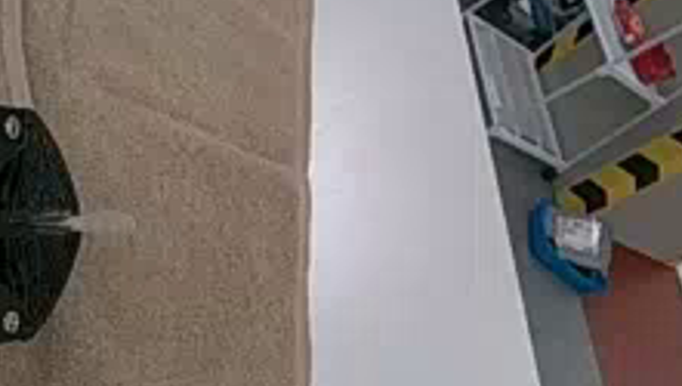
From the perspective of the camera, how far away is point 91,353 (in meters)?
0.282

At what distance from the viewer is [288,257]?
0.379 meters

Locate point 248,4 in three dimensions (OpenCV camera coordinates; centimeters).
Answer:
(-6.4, -12.8, 45.8)

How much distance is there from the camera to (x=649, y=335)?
2.482m

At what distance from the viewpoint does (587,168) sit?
7.863ft

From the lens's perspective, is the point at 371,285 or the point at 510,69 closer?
the point at 371,285

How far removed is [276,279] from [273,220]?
3.6cm

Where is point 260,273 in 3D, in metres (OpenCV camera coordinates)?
(-0.044, 0.044, 0.362)

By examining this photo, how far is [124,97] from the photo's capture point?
0.355 metres

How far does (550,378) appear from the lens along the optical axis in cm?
194.2

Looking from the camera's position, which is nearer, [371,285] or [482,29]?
[371,285]

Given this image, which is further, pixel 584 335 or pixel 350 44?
pixel 584 335

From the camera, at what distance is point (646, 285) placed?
265.8cm

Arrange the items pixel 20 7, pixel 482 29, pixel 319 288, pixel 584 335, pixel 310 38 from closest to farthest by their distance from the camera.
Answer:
1. pixel 20 7
2. pixel 319 288
3. pixel 310 38
4. pixel 584 335
5. pixel 482 29

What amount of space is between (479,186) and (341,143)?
14.7 centimetres

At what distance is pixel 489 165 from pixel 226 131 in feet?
0.887

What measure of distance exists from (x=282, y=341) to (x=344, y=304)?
0.189 feet

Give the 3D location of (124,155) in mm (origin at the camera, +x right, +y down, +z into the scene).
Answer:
(-111, -19, 338)

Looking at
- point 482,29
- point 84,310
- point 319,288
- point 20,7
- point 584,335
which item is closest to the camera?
point 84,310

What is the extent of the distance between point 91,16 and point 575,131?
90.94 inches

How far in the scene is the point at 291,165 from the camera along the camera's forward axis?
1.370ft

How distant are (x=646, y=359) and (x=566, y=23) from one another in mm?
1317

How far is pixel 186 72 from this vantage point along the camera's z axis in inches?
15.48
